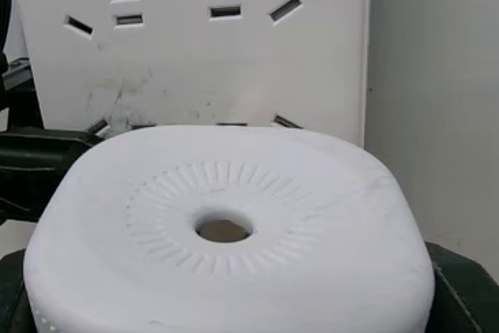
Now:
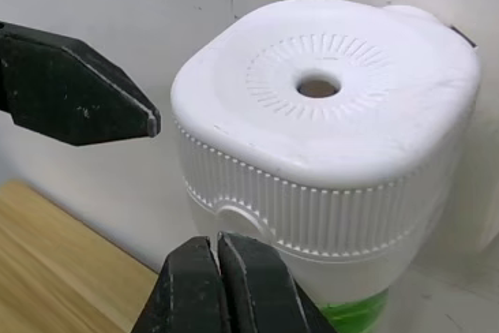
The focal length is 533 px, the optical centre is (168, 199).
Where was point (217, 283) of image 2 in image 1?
on the gripper
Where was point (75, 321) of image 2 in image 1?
out of view
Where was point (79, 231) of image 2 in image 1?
out of view
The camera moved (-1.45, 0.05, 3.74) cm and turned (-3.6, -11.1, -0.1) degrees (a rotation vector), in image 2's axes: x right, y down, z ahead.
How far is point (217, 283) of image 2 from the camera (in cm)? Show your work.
In image 1: it moves with the camera, so can't triangulate
Depth by eye: about 7.7 cm
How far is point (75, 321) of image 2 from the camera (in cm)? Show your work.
In image 1: out of view, so can't triangulate
Depth by eye: about 41.3 cm
